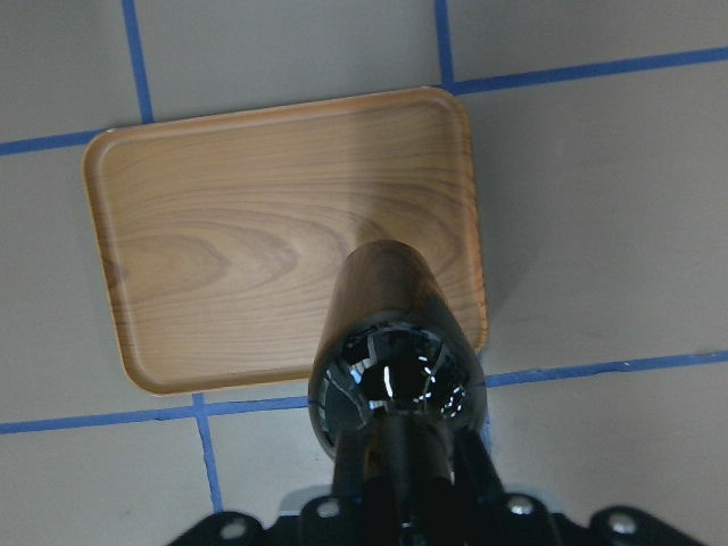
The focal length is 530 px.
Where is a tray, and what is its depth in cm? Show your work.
Pixel: (231, 216)
Edge pixels: (103, 268), (475, 217)
Span in the image = √((475 - 103)² + (268 - 217)²) = 375 px
Real span ≈ 31.0 cm
Distance from the camera = focal length · real span / span in the image = 530 · 31.0 / 375 = 43.8 cm
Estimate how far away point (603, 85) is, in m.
0.408
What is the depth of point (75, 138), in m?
0.427
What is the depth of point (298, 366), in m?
0.449
